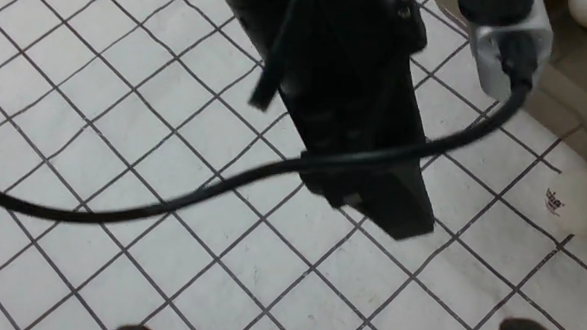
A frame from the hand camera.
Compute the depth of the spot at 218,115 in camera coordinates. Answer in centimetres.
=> It's about 46.4 cm away.
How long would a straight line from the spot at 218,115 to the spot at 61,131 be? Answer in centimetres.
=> My estimate is 9.4 cm.
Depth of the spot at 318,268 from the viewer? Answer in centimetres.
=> Depth: 41.2 cm.
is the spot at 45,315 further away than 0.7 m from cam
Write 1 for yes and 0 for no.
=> 0
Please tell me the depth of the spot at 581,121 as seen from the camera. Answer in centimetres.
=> The spot at 581,121 sits about 38.3 cm away.
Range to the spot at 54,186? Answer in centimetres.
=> Maybe 44.8 cm.
